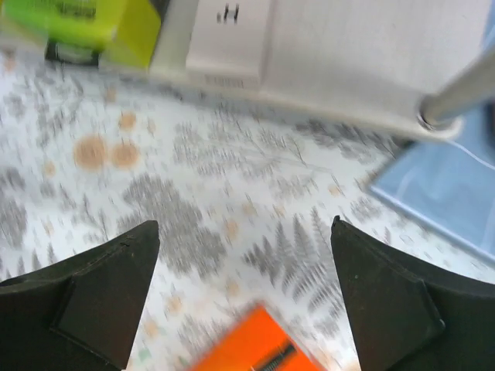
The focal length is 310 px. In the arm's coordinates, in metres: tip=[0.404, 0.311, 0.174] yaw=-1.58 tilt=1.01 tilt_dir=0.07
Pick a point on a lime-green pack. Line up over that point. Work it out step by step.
Lime-green pack: pixel (119, 28)
Going straight down, the gripper lands at: (266, 229)
Offset right in the picture ≈ -0.098 m
Offset up in the picture ≈ 0.143 m
Picture right, in the arm's axes = (cos(yaw), sin(yaw)) = (cos(-1.58), sin(-1.58)) = (-0.009, -1.000)
Picture up, in the arm's axes = (-sin(yaw), cos(yaw)) = (1.000, -0.009)
Move = offset right * picture right + offset up * picture up = -0.098 * (-0.009, -1.000) + 0.143 * (1.000, -0.009) = (0.144, 0.097) m
Goal = tip + move = (0.404, 0.311) + (0.144, 0.097) = (0.548, 0.408) m
Length of the move = sqrt(0.144^2 + 0.097^2) = 0.174 m
Already lined up (within 0.02 m)? 0.174 >= 0.02, so no
